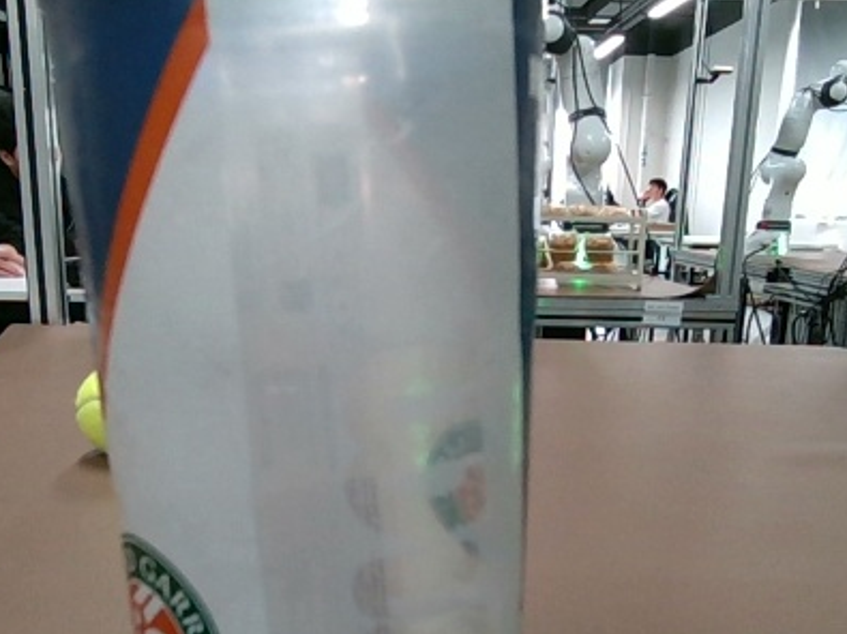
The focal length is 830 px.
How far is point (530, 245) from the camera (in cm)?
10.7
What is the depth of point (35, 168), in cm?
105.8
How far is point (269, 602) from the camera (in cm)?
10.4
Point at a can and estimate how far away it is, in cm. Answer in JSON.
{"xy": [294, 65], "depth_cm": 8.9}
